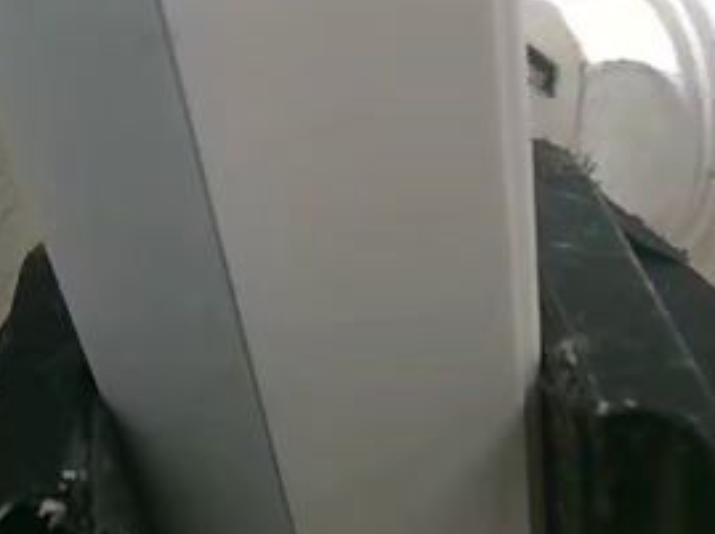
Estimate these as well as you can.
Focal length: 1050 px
distance from camera to point (102, 174) (millimeters): 59
point (447, 134) observed depth (millimeters): 59
point (49, 189) distance from lens (millimeters): 60
point (570, 479) camera range (millimeters): 67
distance from point (625, 354) to point (59, 500) (millimeters): 35
depth at point (245, 381) (millimeters): 64
depth reading for point (59, 500) (millimeters): 62
point (625, 354) camera distance (millimeters): 66
